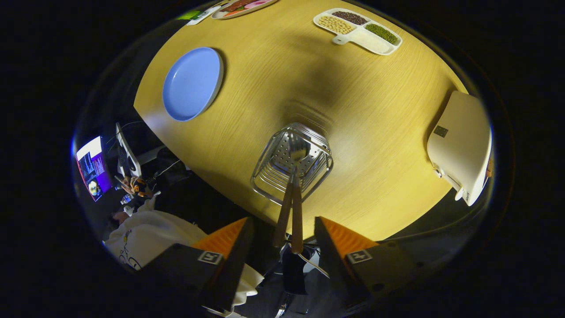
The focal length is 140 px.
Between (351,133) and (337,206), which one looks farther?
(337,206)

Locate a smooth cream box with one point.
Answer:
[461,143]

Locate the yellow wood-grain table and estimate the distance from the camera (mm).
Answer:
(361,132), 208 mm

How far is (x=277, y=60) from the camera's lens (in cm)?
18.2

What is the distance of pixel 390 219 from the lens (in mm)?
267

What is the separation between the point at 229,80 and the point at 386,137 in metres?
0.305

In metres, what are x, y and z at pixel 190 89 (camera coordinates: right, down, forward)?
(-0.213, -0.194, 0.227)

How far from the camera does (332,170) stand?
24.7 centimetres

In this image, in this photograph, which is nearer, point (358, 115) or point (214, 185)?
point (358, 115)

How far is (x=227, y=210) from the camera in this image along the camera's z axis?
0.357 meters

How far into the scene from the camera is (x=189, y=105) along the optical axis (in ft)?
0.800

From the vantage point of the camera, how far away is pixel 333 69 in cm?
17.1

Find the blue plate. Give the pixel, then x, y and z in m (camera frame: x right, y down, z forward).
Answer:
(192,84), at (-0.206, -0.204, 0.220)

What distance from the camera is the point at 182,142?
0.307 metres

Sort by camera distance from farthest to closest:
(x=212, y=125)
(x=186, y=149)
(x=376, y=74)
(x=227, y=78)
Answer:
(x=186, y=149) → (x=212, y=125) → (x=227, y=78) → (x=376, y=74)

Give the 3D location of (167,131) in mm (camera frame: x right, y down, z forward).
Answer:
(-342, -110, 305)

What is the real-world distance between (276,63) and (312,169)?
0.740ft

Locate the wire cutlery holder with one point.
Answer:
(289, 164)

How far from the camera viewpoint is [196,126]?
0.273 meters

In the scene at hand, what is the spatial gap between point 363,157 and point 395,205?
0.554ft

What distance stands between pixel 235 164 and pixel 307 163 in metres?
0.149
